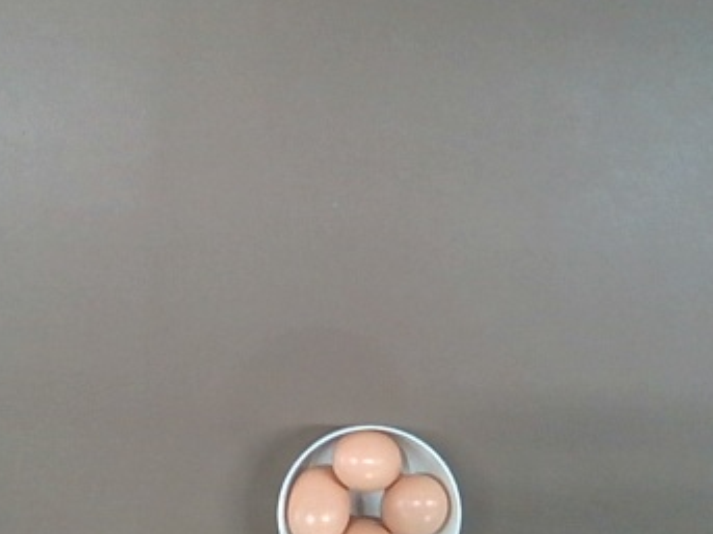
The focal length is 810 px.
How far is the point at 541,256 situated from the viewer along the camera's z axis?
1.893 ft

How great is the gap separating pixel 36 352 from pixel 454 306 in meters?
0.29

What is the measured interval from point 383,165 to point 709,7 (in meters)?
0.24

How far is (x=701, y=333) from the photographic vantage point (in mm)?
594

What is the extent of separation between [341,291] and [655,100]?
248mm

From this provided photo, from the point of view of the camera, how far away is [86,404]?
54.3cm

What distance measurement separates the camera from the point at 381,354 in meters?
0.57

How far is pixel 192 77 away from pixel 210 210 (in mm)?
91

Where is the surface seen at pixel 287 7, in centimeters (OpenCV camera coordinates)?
(-4.7, -17.5, 54.5)

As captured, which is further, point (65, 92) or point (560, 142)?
point (560, 142)

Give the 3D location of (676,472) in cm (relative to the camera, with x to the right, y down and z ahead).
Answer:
(22.2, 14.5, 59.8)

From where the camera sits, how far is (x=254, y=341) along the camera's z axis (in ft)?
1.82

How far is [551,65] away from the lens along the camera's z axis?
1.870 ft

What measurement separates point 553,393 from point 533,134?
0.18 m

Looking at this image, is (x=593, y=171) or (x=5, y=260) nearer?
(x=5, y=260)

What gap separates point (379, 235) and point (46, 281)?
23.2 cm

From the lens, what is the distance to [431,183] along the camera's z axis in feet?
1.85

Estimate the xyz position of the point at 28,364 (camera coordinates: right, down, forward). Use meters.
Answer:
(-0.230, 0.068, 0.536)

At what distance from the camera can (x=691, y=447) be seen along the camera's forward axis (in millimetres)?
598

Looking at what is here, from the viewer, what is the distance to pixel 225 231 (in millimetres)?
549
